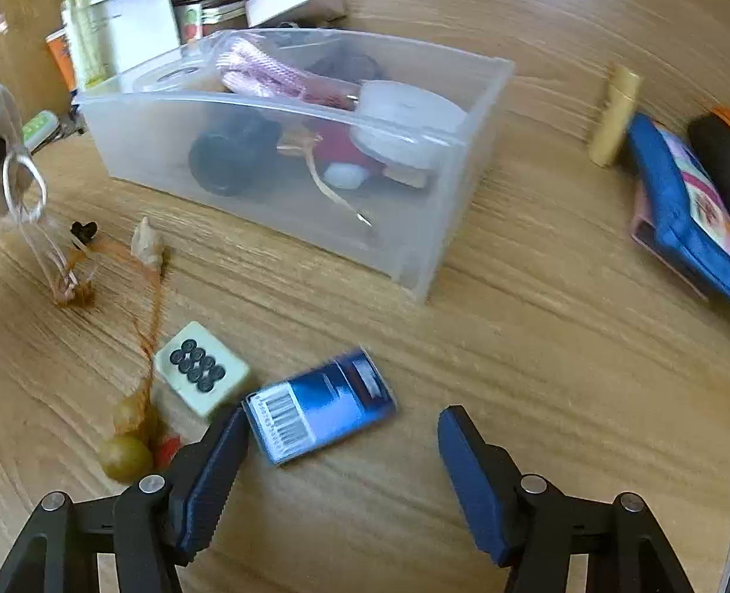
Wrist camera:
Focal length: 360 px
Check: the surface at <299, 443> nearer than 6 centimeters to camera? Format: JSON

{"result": false}

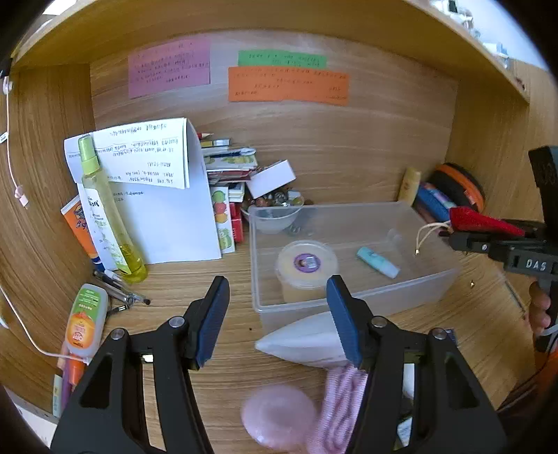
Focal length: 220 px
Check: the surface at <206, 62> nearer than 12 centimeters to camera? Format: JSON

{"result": false}

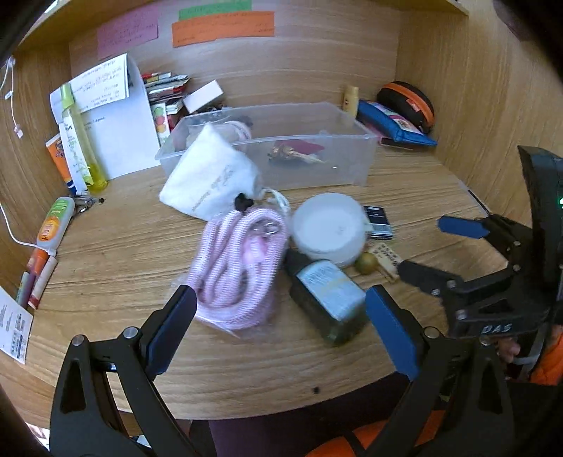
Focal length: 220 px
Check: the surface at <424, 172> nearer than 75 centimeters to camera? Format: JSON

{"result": true}

